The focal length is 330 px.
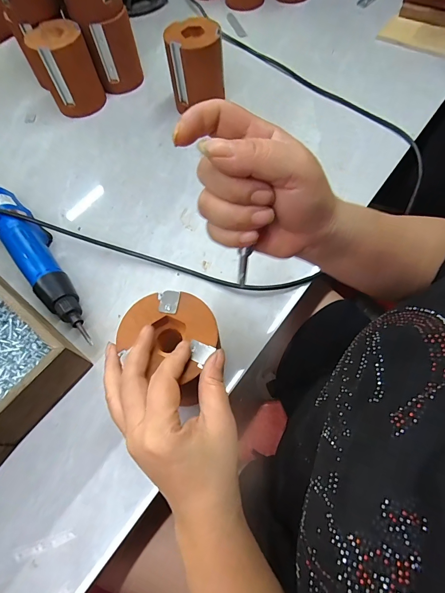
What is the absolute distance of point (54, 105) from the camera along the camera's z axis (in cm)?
54.1

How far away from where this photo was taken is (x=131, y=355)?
0.751 feet

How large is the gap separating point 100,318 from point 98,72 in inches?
16.24

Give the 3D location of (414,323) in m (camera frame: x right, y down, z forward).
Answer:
(0.125, 0.017, 0.213)

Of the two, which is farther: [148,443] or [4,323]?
[4,323]

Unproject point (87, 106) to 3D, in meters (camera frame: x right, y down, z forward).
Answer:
(-0.217, -0.306, 0.526)

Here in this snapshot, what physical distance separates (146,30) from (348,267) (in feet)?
2.049

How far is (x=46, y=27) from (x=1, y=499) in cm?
59.6

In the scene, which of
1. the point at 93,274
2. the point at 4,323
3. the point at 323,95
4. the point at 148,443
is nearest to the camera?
the point at 148,443

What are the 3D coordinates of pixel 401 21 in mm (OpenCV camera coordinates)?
(325, -501, 594)

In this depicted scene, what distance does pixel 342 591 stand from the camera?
15.8 cm

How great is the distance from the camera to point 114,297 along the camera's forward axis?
0.386 metres

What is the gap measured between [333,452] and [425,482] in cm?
6.2

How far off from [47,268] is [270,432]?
406mm

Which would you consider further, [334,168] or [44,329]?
[334,168]

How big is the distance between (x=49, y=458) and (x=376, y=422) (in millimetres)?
299

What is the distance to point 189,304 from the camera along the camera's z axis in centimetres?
26.7

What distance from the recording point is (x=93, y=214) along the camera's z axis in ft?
1.458

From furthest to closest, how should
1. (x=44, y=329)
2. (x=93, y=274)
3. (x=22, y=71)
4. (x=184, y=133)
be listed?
1. (x=22, y=71)
2. (x=93, y=274)
3. (x=44, y=329)
4. (x=184, y=133)

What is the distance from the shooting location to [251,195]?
0.185 metres

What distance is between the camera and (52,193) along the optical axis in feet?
1.511

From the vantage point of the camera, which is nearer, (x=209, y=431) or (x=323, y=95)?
(x=209, y=431)

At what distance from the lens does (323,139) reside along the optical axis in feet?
1.553
